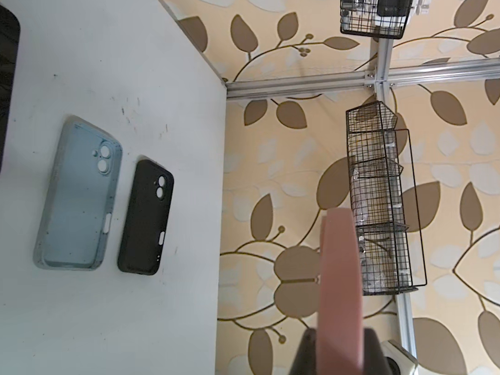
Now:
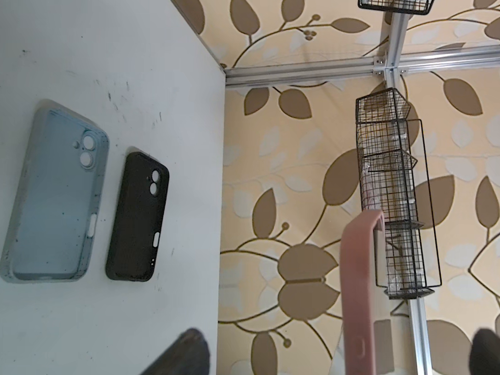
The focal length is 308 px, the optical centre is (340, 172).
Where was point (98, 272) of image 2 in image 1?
[111, 264]
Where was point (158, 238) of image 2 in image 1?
[163, 237]
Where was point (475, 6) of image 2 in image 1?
[456, 25]
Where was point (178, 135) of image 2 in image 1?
[182, 144]
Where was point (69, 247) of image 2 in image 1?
[88, 241]
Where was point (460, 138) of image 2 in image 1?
[445, 147]
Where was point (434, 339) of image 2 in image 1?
[420, 336]
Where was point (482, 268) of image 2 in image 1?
[466, 269]
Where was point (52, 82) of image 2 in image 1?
[76, 100]
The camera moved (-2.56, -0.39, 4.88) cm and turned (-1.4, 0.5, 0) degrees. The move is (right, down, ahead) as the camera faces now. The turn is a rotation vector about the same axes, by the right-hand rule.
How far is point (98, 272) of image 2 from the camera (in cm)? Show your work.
In image 1: (111, 264)
Lens distortion: small, but non-square pixels can throw off triangulation
Depth ≈ 33.8 cm
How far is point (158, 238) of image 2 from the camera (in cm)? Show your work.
In image 1: (163, 237)
Lens distortion: small
Corrected for the turn = (163, 237) rotated by (1.4, -0.5, 0) degrees = (160, 229)
Shift in y = 229 − 238 = -9 px, too small to triangulate
Depth ≈ 42.8 cm
